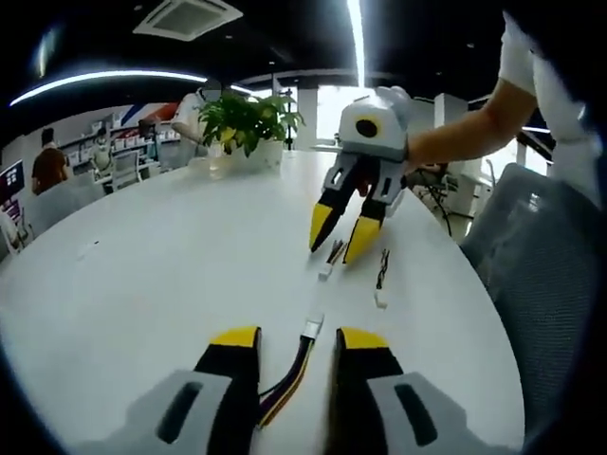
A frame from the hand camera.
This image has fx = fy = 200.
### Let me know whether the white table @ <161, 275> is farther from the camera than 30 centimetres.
no

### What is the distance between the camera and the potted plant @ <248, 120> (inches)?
Roughly 22.0 inches.

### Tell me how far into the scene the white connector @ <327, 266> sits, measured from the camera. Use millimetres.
The depth is 200 millimetres.

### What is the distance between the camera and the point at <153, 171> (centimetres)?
The point at <153, 171> sits about 220.8 centimetres away.

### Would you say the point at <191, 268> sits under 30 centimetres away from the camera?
yes

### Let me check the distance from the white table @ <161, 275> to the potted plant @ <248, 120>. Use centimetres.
That's roughly 56.7 centimetres.

